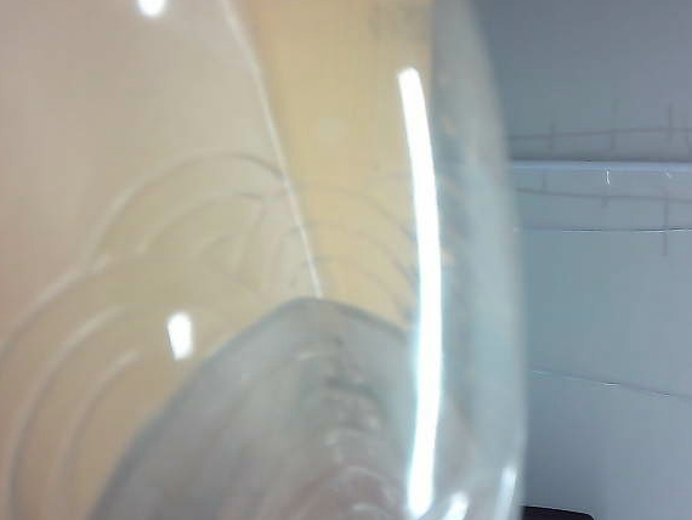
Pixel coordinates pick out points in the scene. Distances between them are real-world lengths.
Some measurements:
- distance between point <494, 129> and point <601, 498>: 1.13 metres
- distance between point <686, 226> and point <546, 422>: 0.68 metres
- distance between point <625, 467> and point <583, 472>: 0.12 metres
